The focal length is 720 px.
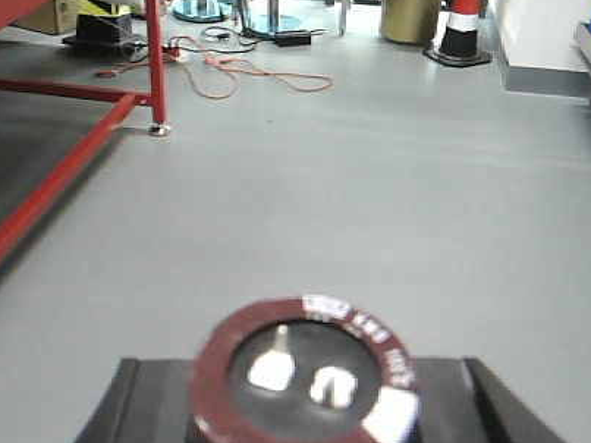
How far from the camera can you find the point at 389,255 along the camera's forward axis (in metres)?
2.01

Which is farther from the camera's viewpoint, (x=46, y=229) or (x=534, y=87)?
(x=534, y=87)

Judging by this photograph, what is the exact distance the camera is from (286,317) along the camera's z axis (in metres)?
0.10

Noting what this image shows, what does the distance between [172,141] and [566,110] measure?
1556 millimetres

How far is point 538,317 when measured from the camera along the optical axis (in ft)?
5.95

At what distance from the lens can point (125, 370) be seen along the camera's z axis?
0.11m

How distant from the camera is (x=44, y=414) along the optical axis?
149.3cm

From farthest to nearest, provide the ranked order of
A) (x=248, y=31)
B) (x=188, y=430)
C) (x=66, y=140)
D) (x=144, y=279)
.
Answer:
(x=248, y=31) → (x=66, y=140) → (x=144, y=279) → (x=188, y=430)

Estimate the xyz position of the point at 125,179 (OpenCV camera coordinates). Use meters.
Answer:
(-0.538, -0.132, 2.298)

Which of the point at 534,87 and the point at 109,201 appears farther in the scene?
the point at 534,87

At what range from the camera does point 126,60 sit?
3083mm

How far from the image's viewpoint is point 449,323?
1779mm

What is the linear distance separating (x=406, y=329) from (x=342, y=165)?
829 millimetres

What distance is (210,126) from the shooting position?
2.64 metres

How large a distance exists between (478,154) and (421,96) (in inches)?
20.85

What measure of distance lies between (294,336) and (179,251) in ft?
6.28

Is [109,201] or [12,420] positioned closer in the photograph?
[12,420]

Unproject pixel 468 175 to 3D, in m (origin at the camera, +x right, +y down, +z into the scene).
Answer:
(0.578, -0.154, 2.415)

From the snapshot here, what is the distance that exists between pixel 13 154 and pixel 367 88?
1.41 meters

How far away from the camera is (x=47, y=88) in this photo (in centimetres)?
253.3

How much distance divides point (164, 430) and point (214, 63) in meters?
3.13

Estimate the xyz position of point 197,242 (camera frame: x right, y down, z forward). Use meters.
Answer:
(-0.273, 0.060, 2.022)

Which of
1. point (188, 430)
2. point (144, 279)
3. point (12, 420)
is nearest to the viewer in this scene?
point (188, 430)
